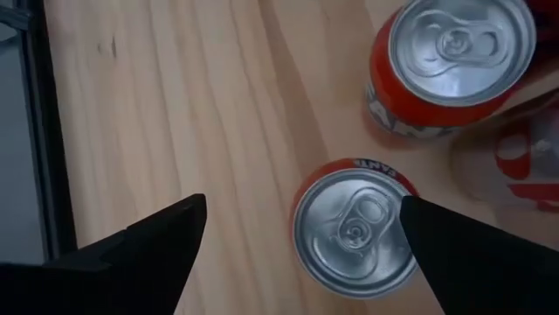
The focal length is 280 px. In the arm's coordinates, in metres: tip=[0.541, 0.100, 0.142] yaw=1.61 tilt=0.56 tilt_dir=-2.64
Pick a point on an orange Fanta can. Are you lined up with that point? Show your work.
Orange Fanta can: at (355, 229)
Going straight down, the gripper lands at: (314, 208)
Error right in the image ≈ 0.017 m
Error up in the image ≈ -0.010 m
Image right, in the arm's axes = (cos(yaw), sin(yaw)) = (cos(1.61), sin(1.61)) = (-0.039, 0.999)
Image up, in the arm's axes = (-sin(yaw), cos(yaw)) = (-0.999, -0.039)
Move = error right · image right + error up · image up = 0.017 · (-0.039, 0.999) + (-0.010) · (-0.999, -0.039) = (0.009, 0.017) m
New position = tip + move = (0.541, 0.100) + (0.009, 0.017) = (0.550, 0.117) m
Distance to move = √(0.009² + 0.017²) = 0.019 m
Lined up (within 0.02 m)? 0.019 < 0.02, so yes
